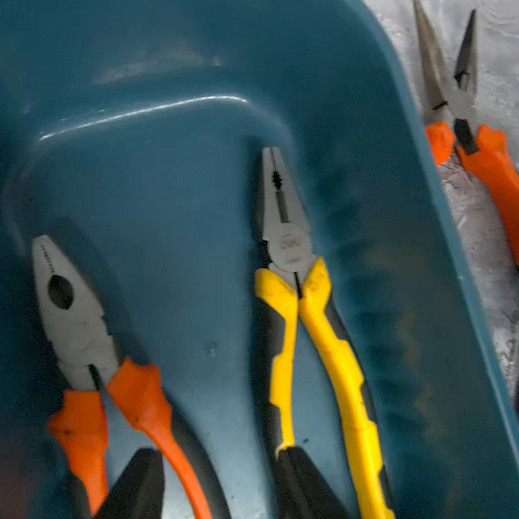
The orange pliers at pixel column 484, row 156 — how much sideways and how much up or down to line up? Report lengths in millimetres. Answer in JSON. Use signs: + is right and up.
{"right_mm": 143, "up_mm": 50}

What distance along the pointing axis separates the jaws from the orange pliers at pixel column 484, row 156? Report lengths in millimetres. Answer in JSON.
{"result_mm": 137}

